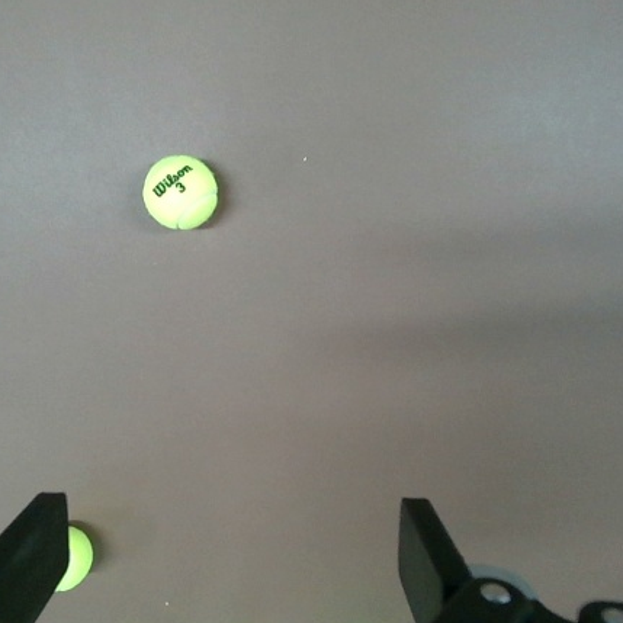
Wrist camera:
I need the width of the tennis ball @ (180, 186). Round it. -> 0.07 m.
